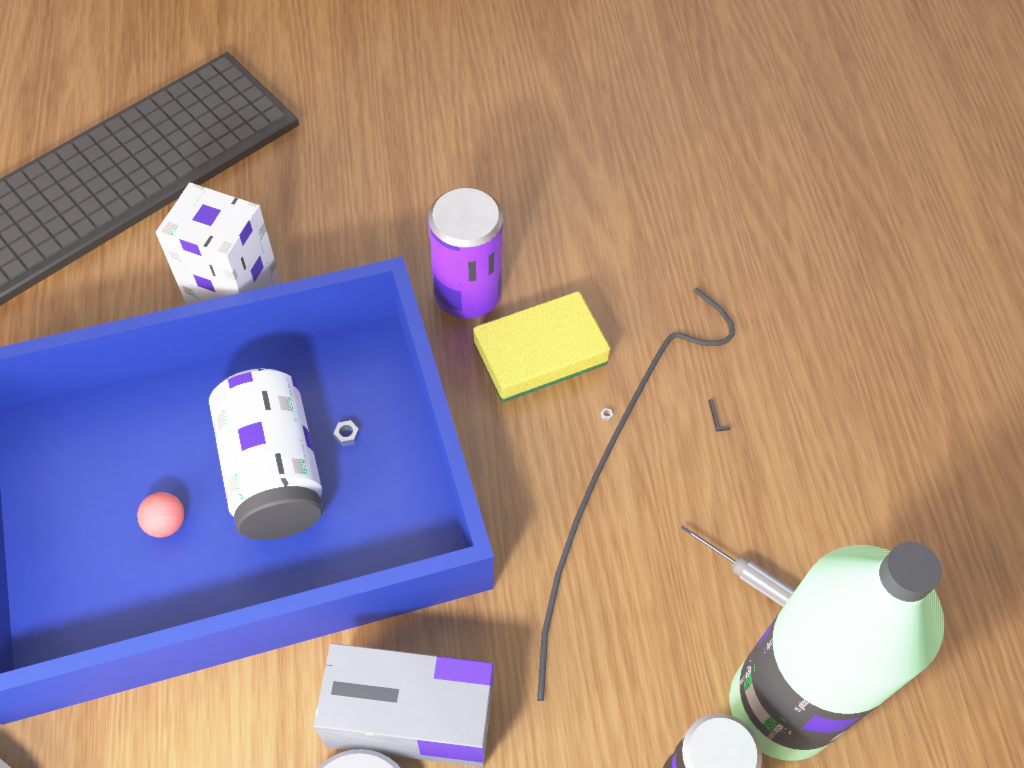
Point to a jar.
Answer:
(266, 454)

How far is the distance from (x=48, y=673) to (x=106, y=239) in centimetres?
45.8

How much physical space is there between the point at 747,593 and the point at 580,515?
15.5 cm

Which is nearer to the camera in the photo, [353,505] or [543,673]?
[543,673]

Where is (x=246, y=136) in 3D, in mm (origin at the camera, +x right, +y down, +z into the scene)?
(-275, -257, 1148)

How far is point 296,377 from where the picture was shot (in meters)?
1.022

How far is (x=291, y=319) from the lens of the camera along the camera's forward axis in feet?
3.331

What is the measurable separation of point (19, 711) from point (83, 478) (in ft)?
0.674

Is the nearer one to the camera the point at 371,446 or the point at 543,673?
the point at 543,673

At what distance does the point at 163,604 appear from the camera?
913mm

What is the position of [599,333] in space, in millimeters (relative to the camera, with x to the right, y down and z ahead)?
(81, -47, 1021)

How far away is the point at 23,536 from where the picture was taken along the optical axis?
37.01 inches

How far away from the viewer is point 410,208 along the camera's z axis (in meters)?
1.126

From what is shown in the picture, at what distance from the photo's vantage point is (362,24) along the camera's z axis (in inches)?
49.44

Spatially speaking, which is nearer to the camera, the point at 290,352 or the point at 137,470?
the point at 137,470

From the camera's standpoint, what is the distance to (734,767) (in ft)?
2.397

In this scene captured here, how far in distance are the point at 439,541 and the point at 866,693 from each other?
0.388 meters

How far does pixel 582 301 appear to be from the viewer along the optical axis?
3.408 ft
